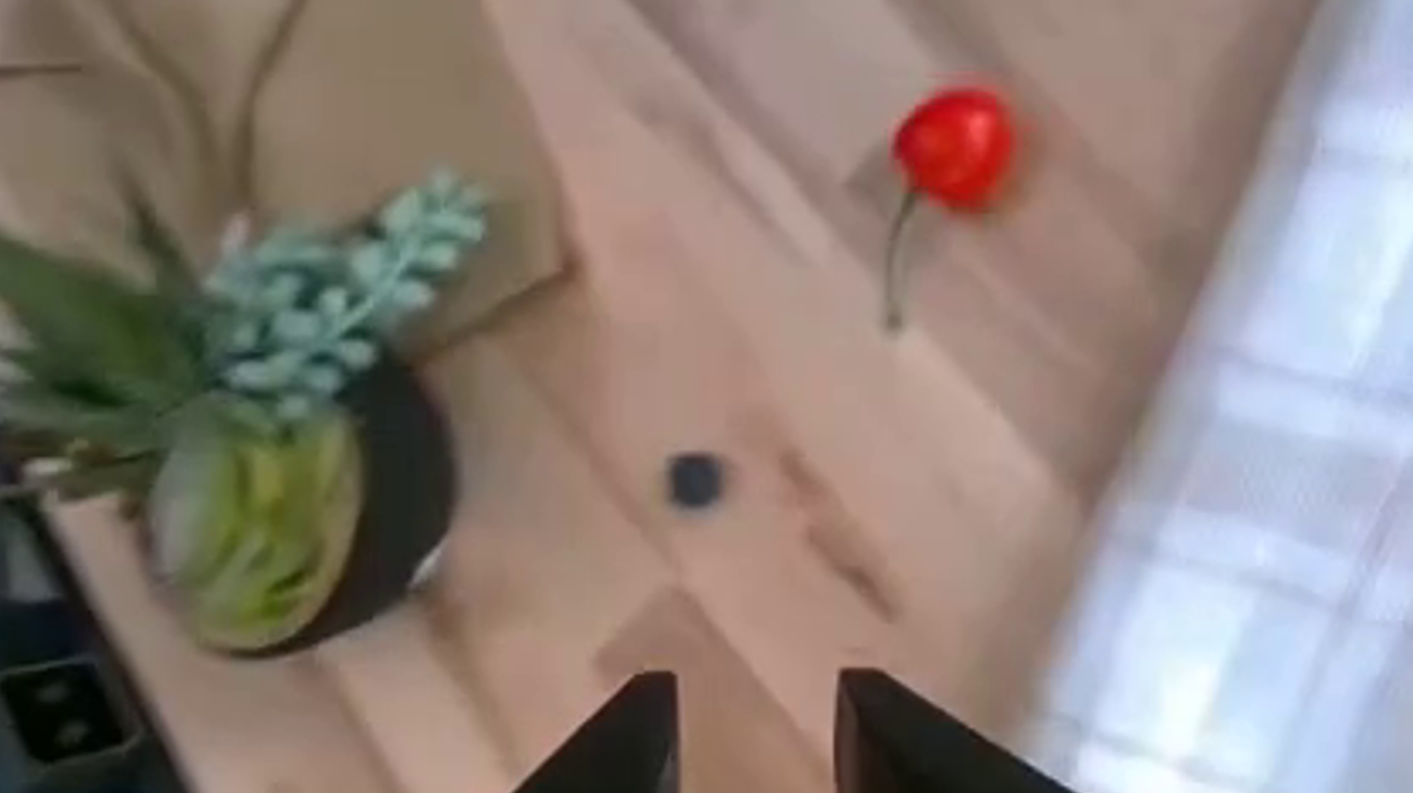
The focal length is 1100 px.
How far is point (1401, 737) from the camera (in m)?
0.197
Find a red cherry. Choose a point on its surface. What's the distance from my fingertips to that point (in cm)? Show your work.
Where the fingertips would meet: at (770, 715), depth ≈ 10.9 cm
Red cherry: at (957, 133), depth ≈ 23.7 cm
Forward = object depth − fingertip depth = 23.7 − 10.9 = 12.8 cm
Right of the fingertips ≈ 5.3 cm
Down from the fingertips ≈ -10.4 cm
Distance = √(forward² + right² + down²) = √(12.8² + 5.3² + (-10.4)²) = 17.3 cm
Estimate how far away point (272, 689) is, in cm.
39.3
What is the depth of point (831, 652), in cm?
28.1
